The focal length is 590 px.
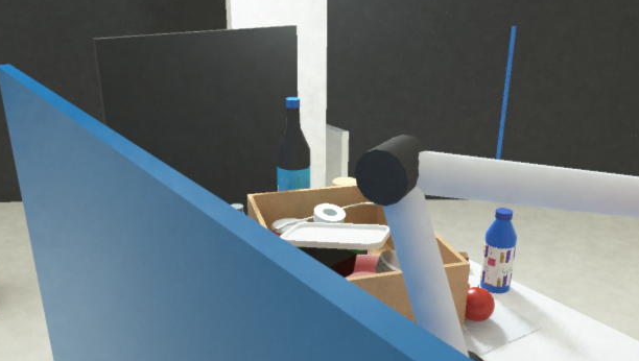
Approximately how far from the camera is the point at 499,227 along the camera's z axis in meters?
1.065

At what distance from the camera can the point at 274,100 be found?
1.590 meters

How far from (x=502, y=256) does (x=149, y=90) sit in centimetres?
86.5

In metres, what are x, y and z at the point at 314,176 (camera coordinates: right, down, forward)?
(-0.022, -0.017, 2.776)

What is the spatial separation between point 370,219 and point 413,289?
67.5cm

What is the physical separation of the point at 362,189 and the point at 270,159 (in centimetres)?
101.8

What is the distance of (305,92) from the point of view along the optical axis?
2607mm

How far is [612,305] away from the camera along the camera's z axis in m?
2.567

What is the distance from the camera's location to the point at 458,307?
3.197 feet

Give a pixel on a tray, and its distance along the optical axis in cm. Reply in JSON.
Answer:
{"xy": [337, 236], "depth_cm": 108.7}

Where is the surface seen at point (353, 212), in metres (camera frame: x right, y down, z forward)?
(0.076, 0.071, 1.309)

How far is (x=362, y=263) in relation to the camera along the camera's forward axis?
1.168m

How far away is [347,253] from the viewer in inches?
43.44

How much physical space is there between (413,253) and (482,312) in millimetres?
403

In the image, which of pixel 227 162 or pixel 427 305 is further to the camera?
pixel 227 162

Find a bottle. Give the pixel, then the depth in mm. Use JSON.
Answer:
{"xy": [498, 253], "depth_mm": 1070}

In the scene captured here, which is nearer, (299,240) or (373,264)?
(299,240)

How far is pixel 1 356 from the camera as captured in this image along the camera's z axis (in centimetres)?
219.9
